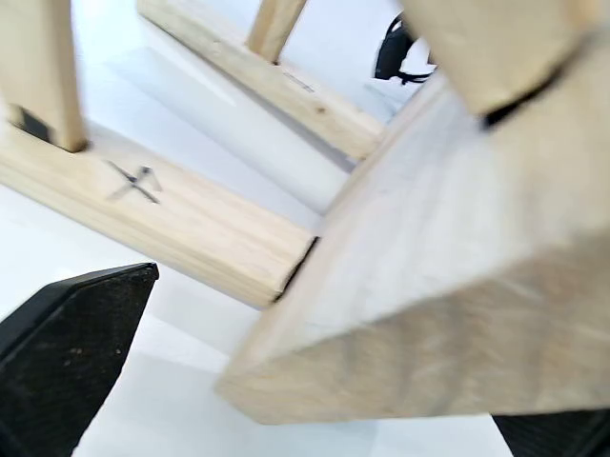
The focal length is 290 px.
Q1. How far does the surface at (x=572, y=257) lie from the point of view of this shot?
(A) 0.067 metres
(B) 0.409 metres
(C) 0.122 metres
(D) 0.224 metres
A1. (A) 0.067 metres

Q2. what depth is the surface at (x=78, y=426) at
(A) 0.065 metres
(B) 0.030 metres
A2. (A) 0.065 metres

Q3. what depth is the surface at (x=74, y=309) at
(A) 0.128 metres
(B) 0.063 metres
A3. (B) 0.063 metres

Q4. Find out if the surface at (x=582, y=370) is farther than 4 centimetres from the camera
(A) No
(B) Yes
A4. (B) Yes

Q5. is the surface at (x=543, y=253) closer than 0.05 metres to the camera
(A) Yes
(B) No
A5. (B) No

